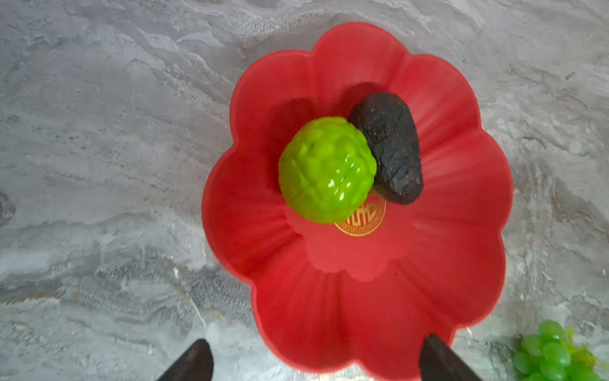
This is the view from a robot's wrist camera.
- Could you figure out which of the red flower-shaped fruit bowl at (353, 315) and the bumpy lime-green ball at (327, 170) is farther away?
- The red flower-shaped fruit bowl
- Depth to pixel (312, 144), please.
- 17.0 centimeters
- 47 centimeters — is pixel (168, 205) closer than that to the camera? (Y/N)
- Y
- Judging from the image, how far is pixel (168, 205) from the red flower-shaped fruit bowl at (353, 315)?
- 16.7 centimeters
